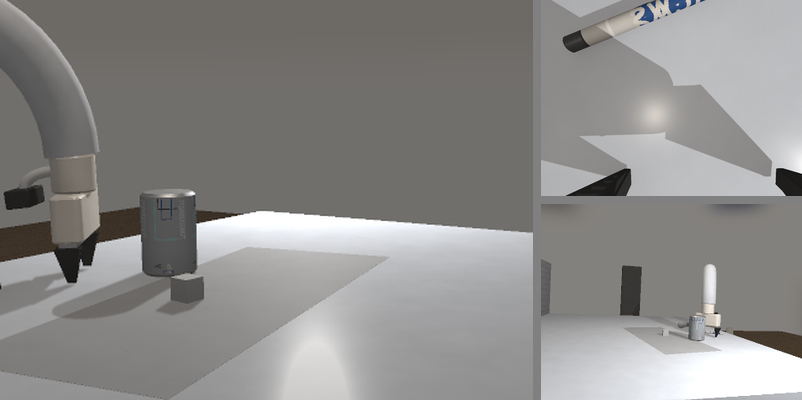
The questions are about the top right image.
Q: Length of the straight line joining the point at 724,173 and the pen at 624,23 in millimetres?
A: 113mm.
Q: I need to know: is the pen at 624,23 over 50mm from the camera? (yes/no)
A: Yes.
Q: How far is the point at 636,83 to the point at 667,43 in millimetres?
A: 32mm.
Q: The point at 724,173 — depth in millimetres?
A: 101mm.
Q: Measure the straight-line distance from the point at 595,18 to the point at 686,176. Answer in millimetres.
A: 117mm.
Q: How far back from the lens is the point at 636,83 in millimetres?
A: 95mm.
